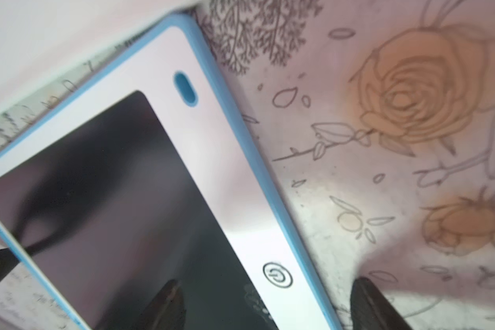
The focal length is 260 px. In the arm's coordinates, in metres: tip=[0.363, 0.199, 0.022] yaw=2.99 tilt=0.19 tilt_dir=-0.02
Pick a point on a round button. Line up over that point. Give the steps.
Round button: pixel (278, 275)
Spot straight below the gripper: (272, 274)
Error right in the image: about 0.002 m
Error up in the image: about 0.000 m
Image right, in the arm's axes = (cos(yaw), sin(yaw)) = (cos(2.99), sin(2.99)) = (-0.989, 0.151)
Image up, in the arm's axes = (-sin(yaw), cos(yaw)) = (-0.151, -0.989)
Move = error right * image right + error up * image up = 0.002 * (-0.989, 0.151) + 0.000 * (-0.151, -0.989) = (-0.002, 0.000) m
Target = tip + move = (0.363, 0.199) + (-0.002, 0.000) = (0.361, 0.199) m
Distance to move = sqrt((-0.002)^2 + 0.000^2) = 0.002 m
Lined up before moving (within 0.02 m)? 0.002 < 0.02, so yes
